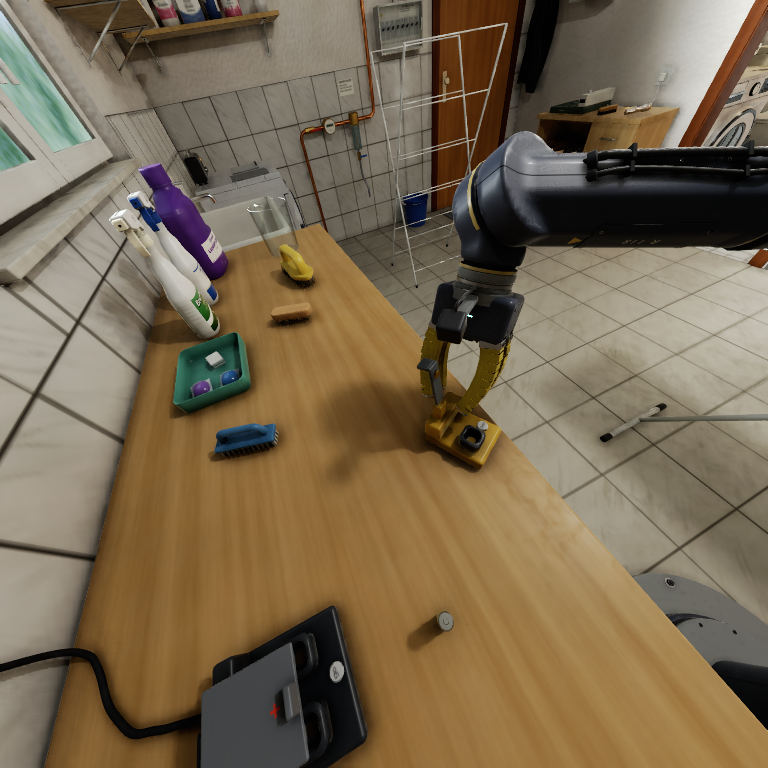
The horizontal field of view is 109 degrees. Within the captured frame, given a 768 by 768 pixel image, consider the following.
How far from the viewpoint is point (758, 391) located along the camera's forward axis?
129.9 centimetres

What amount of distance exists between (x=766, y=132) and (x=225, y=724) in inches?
205.86

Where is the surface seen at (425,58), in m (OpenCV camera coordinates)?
(0.364, -2.858, 2.376)

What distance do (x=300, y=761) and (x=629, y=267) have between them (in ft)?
9.61

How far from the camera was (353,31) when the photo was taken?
2.11 meters

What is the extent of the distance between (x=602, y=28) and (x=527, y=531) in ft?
12.40

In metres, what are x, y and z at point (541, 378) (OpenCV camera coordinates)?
(0.880, -0.031, 1.512)

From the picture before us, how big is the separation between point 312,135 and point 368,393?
3.00 m

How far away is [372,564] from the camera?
0.32 meters

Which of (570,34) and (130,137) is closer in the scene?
(130,137)

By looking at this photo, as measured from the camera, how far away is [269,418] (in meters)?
0.48

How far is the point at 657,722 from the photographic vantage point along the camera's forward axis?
0.740 ft

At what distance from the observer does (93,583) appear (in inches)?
13.75

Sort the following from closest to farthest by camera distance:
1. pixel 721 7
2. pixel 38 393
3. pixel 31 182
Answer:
pixel 38 393, pixel 31 182, pixel 721 7

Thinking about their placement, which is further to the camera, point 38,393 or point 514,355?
point 514,355

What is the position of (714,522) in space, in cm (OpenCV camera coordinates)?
(121.9, 51.1, 99.9)

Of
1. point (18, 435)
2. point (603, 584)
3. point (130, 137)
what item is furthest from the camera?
point (130, 137)

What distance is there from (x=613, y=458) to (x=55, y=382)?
68.32 inches

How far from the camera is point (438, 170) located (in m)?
3.02

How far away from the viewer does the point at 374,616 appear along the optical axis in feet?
0.96

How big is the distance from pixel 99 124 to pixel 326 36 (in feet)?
6.71

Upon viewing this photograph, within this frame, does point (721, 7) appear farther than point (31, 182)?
Yes

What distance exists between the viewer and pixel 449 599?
0.29m
